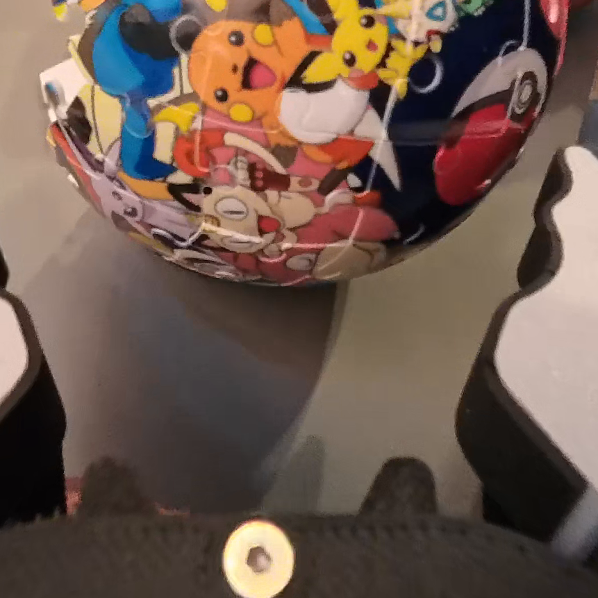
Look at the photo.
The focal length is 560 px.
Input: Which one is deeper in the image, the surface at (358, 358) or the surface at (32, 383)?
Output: surface at (358, 358)
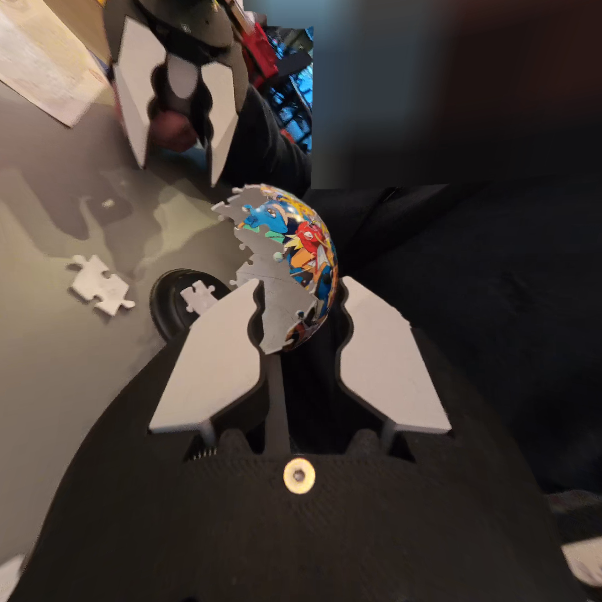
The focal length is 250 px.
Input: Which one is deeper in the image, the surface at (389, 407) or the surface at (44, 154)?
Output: surface at (44, 154)
